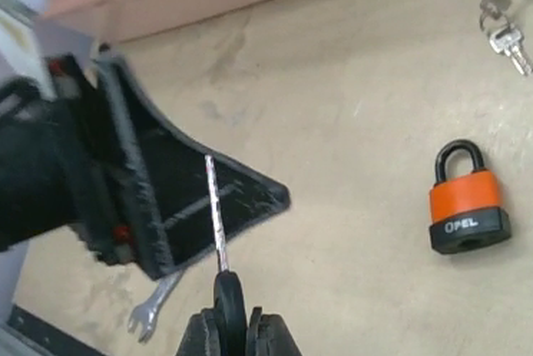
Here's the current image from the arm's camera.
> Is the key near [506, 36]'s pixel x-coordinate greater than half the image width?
yes
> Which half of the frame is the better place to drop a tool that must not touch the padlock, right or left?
left
